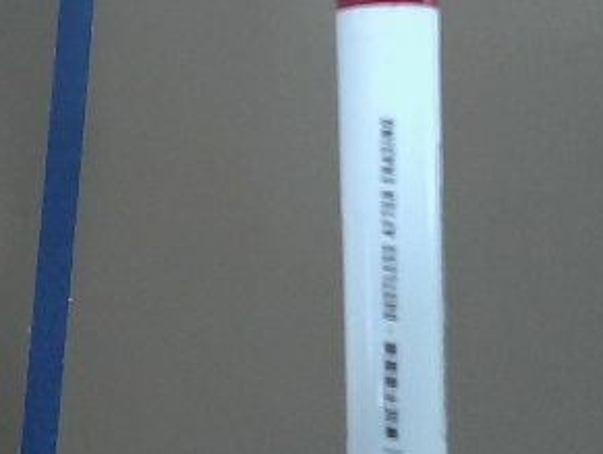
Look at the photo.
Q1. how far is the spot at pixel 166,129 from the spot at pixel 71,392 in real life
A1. 8.2 centimeters.

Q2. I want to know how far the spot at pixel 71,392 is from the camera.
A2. 28.9 centimeters.

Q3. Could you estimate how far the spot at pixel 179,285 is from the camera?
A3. 29.0 centimeters.

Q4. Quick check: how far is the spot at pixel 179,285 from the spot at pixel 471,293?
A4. 8.9 centimeters.

